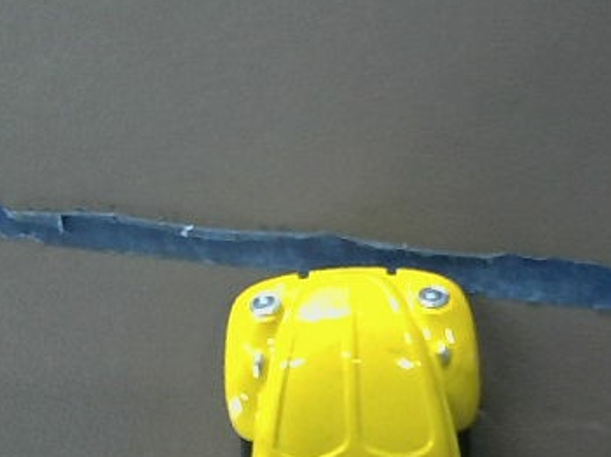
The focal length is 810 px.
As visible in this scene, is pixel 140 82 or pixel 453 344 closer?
pixel 453 344

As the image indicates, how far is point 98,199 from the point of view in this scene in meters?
0.17

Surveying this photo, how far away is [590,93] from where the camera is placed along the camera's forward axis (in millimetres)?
163

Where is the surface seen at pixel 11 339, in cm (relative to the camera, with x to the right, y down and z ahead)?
(-6.2, 2.3, 17.5)

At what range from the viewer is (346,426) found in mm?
145

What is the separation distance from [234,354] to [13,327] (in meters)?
0.05

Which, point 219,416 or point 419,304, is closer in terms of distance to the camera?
point 419,304

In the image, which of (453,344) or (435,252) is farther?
(435,252)

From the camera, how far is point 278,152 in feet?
0.55

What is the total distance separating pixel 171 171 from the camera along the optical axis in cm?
17.0

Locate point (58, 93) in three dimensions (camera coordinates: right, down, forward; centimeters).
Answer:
(-5.1, -2.8, 17.0)

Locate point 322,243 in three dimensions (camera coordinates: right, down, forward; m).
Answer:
(0.004, 0.003, 0.170)

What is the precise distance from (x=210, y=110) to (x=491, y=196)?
61 millimetres

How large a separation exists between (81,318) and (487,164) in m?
0.09

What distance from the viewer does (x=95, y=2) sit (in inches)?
6.60

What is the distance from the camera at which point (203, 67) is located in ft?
0.55

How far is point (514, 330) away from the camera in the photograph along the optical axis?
16.9 centimetres

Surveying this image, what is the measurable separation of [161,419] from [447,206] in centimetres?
7.5

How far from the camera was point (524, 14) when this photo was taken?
0.533ft

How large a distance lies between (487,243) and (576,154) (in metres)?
0.03

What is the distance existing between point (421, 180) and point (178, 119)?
52 millimetres
